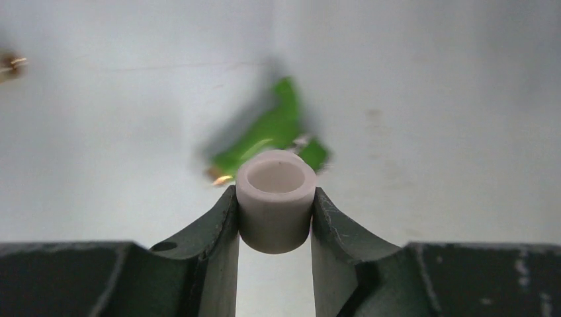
The breadth of the stubby white elbow fitting at column 275, row 177 is about 3.0 cm.
The estimate for the length of the stubby white elbow fitting at column 275, row 177 is 4.7 cm.
In this photo, of the stubby white elbow fitting at column 275, row 177 and the green faucet at column 275, row 132, the more distant one is the green faucet.
The green faucet at column 275, row 132 lies at a distance from the stubby white elbow fitting at column 275, row 177 of about 10.6 cm.
